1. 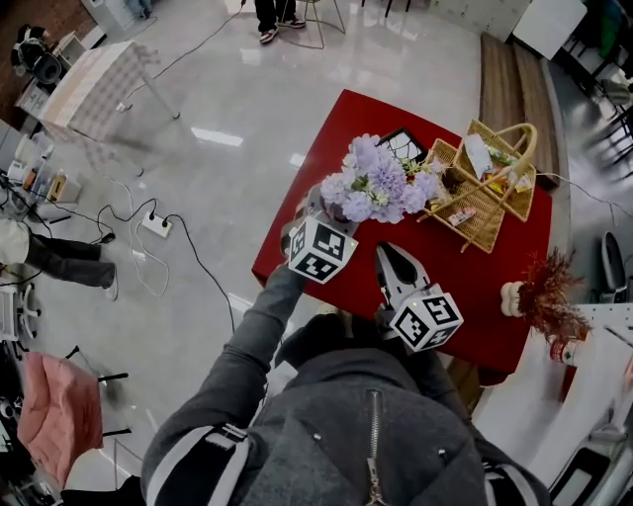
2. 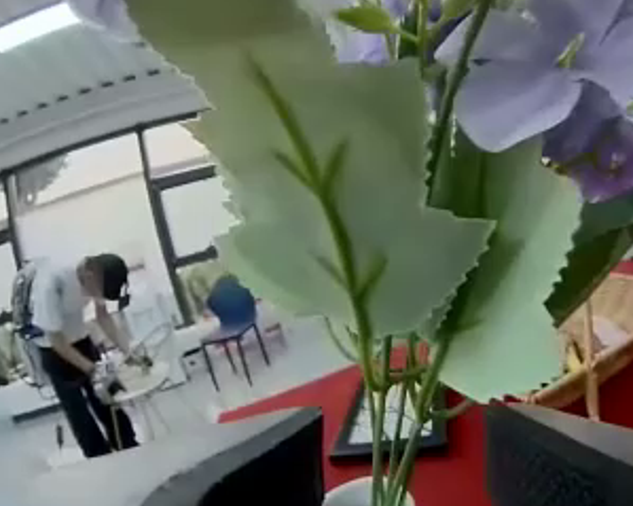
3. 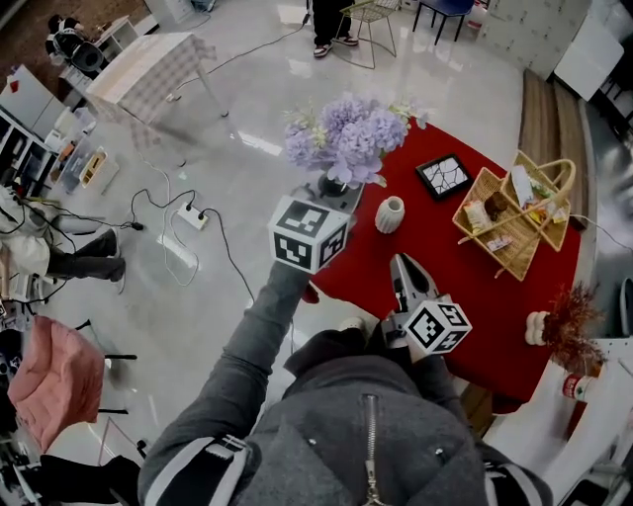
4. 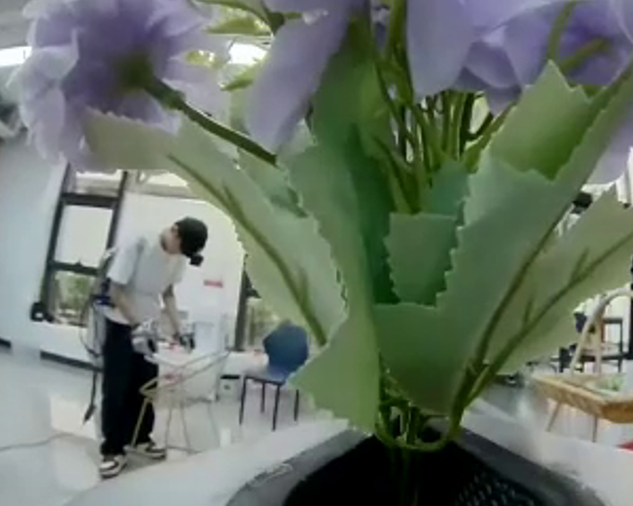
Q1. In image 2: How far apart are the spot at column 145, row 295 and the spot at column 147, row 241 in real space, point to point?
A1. I get 69 centimetres.

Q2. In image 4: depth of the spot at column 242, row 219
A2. The depth is 9 centimetres.

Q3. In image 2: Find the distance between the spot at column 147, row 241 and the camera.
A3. Estimated at 322 centimetres.

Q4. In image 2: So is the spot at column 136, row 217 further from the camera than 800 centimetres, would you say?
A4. no

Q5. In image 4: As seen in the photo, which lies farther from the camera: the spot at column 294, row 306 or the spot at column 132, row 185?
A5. the spot at column 132, row 185

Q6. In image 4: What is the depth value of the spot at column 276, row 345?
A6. Around 266 centimetres.

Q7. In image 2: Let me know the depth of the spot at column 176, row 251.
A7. 330 centimetres, roughly.

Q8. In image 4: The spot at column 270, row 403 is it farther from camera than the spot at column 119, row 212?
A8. no

